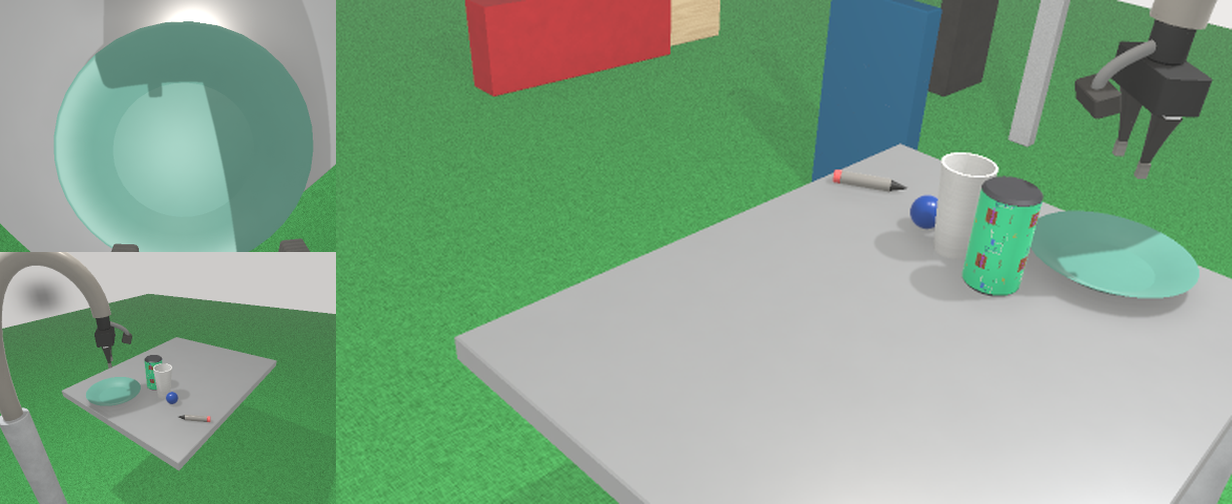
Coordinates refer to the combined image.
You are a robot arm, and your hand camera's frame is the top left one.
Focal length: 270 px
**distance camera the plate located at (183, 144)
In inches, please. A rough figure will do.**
Around 8 inches

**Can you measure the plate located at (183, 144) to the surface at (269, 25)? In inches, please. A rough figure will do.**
Around 5 inches

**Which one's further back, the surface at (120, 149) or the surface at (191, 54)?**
The surface at (120, 149)

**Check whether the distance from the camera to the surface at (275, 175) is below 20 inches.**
Yes

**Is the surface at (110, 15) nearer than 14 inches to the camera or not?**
Yes

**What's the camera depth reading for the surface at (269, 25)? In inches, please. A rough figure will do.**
Around 7 inches

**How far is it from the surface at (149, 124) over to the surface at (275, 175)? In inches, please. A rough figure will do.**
Around 4 inches

